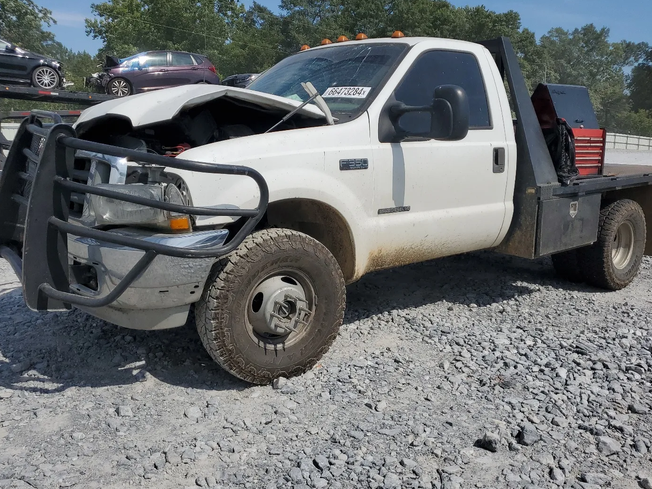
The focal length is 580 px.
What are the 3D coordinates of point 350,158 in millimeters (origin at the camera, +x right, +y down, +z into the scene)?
(150, -513, 3447)

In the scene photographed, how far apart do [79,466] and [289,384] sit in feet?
3.72

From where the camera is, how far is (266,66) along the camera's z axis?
5133cm

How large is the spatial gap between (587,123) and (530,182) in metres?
1.55

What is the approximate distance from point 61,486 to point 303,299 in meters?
1.46

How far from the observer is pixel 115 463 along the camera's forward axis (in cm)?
256

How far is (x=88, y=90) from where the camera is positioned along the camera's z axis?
28.4 m

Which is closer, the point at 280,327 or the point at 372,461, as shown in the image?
the point at 372,461

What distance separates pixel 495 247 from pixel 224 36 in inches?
2018

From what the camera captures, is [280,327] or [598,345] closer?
[280,327]

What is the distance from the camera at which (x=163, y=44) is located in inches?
1929

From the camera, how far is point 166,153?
3566 millimetres

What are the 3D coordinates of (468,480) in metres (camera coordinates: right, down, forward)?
(0.60, 1.00, 2.45)

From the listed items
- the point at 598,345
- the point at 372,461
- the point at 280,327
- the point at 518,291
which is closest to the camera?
the point at 372,461

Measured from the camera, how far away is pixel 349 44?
435 cm

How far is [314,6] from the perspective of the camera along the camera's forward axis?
63.4 meters

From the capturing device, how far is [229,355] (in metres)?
3.05

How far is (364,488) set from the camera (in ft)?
7.86

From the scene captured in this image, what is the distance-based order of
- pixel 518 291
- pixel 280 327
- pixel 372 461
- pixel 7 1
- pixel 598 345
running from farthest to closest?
pixel 7 1 → pixel 518 291 → pixel 598 345 → pixel 280 327 → pixel 372 461

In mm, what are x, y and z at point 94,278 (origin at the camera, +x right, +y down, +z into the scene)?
(-1190, 174, 3023)

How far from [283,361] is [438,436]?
954 millimetres

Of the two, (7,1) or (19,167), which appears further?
(7,1)

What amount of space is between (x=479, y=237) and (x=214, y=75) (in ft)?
55.5
